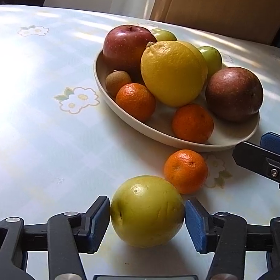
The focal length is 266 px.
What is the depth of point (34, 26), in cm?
34.4
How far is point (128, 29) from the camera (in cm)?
26.9
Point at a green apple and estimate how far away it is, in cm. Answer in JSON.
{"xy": [147, 211], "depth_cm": 13.8}
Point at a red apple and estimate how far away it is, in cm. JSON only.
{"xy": [128, 51], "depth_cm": 25.6}
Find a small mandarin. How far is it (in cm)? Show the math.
Position in the image: (185, 170)
Endpoints: (170, 154), (202, 185)
Apparent size = √((202 − 170)² + (185 − 154)²) = 45 px
Physical size ≈ 3.5 cm
Depth = focal length × physical size / apparent size = 266 × 3.5 / 45 = 20.7 cm
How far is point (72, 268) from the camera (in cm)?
6.6
